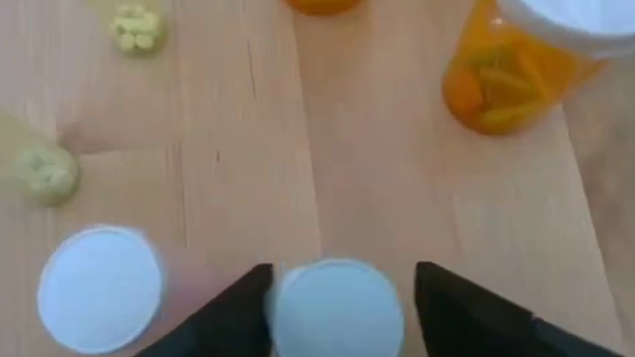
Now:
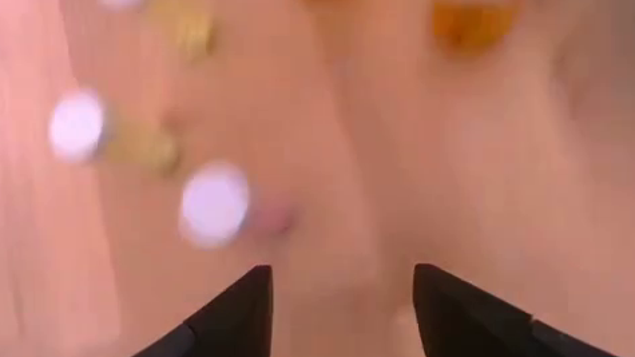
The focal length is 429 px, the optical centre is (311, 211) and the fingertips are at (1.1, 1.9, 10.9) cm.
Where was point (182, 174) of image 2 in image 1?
[74, 211]
